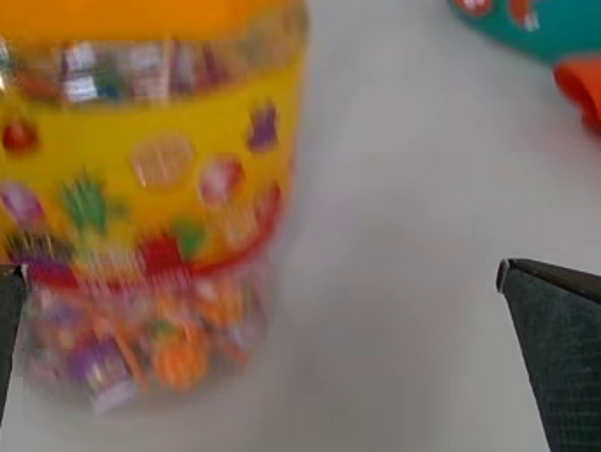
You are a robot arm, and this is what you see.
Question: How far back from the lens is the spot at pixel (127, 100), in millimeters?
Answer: 187 mm.

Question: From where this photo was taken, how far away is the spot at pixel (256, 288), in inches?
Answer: 10.8 in.

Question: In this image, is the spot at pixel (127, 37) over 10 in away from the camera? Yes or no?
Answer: No.

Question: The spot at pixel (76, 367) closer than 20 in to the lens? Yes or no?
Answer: Yes.

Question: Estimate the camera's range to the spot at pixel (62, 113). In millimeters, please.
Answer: 184 mm.

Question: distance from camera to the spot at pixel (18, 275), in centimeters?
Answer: 9.8 cm.

